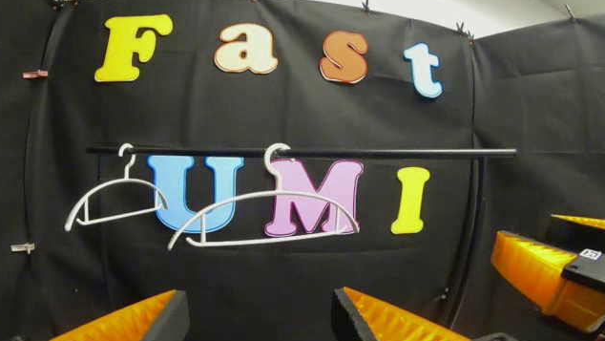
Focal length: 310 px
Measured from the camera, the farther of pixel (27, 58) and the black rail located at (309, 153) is pixel (27, 58).
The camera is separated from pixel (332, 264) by 41.6 in.
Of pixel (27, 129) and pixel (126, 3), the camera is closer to pixel (27, 129).
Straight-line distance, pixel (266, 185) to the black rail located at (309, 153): 20.9 in.
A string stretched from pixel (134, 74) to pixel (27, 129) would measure 19.4 in.
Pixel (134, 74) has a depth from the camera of 37.4 in.
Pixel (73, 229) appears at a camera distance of 34.1 in.
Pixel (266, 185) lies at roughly 40.8 in from the camera.
